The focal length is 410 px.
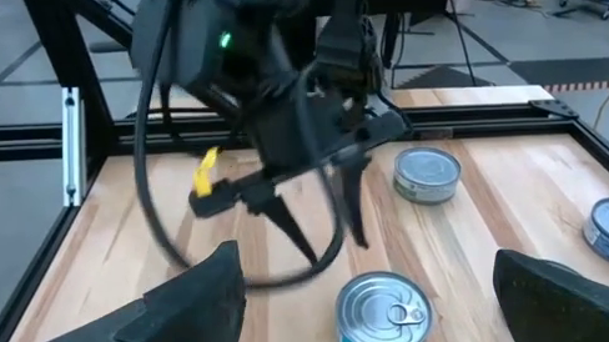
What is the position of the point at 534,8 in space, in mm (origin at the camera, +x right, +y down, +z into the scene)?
(2500, -1769, 4290)

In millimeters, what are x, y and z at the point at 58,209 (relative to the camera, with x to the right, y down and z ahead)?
(-310, 49, 534)

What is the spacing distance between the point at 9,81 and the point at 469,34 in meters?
3.58

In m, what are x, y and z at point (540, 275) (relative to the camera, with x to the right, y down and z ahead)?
(0.051, 0.022, 0.082)

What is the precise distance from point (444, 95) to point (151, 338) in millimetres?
764

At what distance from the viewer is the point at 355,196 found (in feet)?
1.11

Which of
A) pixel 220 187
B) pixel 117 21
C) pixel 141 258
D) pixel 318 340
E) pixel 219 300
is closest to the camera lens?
pixel 219 300

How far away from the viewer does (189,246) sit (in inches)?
18.46

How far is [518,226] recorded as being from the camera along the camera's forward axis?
1.563ft

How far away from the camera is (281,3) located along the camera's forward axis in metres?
0.29

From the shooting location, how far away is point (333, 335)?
0.37 m

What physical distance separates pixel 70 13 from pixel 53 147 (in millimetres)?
197

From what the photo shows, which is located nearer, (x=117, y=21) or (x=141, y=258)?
(x=141, y=258)

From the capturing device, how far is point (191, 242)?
473 mm

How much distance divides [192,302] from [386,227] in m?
0.43

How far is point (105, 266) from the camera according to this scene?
451mm

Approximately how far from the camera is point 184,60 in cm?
26.0

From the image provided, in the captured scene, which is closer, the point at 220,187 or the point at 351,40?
the point at 220,187

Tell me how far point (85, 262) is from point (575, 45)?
411.1 centimetres

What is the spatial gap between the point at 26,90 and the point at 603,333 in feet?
10.63

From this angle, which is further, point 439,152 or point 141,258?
point 439,152

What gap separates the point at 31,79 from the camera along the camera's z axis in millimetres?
2854

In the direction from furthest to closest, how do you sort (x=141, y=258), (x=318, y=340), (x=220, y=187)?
(x=141, y=258) > (x=318, y=340) > (x=220, y=187)
